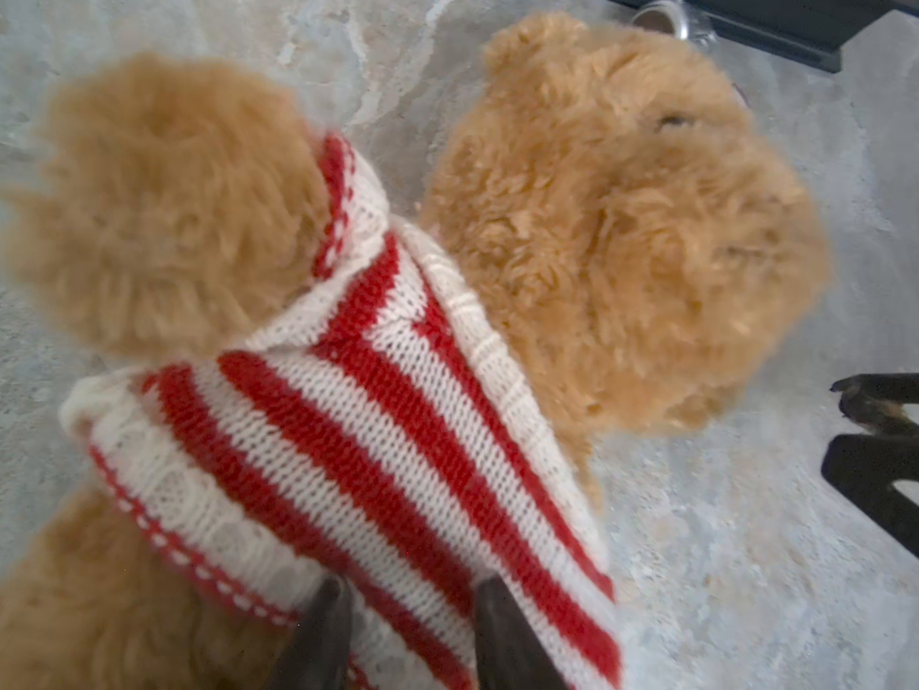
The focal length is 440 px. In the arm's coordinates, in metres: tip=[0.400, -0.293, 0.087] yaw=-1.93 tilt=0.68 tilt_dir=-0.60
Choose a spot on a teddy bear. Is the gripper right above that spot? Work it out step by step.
Teddy bear: pixel (613, 243)
Going straight down, the gripper lands at: (407, 598)
Offset right in the image ≈ 0.057 m
Offset up in the image ≈ 0.079 m
Image right, in the arm's axes = (cos(yaw), sin(yaw)) = (cos(-1.93), sin(-1.93)) = (-0.352, -0.936)
Image up, in the arm's axes = (-sin(yaw), cos(yaw)) = (0.936, -0.352)
Move = offset right × image right + offset up × image up = 0.057 × (-0.352, -0.936) + 0.079 × (0.936, -0.352) = (0.054, -0.081) m
Goal = tip + move = (0.400, -0.293) + (0.054, -0.081) = (0.454, -0.374) m
Distance to move = √(0.054² + (-0.081)²) = 0.097 m
Lined up (within 0.02 m)? 0.097 ≥ 0.02, so no
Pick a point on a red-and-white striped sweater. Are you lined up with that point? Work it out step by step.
Red-and-white striped sweater: pixel (356, 447)
Going straight down, the gripper lands at: (407, 598)
Offset right in the image ≈ -0.012 m
Offset up in the image ≈ 0.030 m
Image right, in the arm's axes = (cos(yaw), sin(yaw)) = (cos(-1.93), sin(-1.93)) = (-0.352, -0.936)
Image up, in the arm's axes = (-sin(yaw), cos(yaw)) = (0.936, -0.352)
Move = offset right × image right + offset up × image up = -0.012 × (-0.352, -0.936) + 0.030 × (0.936, -0.352) = (0.032, 0.001) m
Goal = tip + move = (0.400, -0.293) + (0.032, 0.001) = (0.432, -0.292) m
Distance to move = √(0.032² + 0.001²) = 0.032 m
Lined up (within 0.02 m)? 0.032 ≥ 0.02, so no
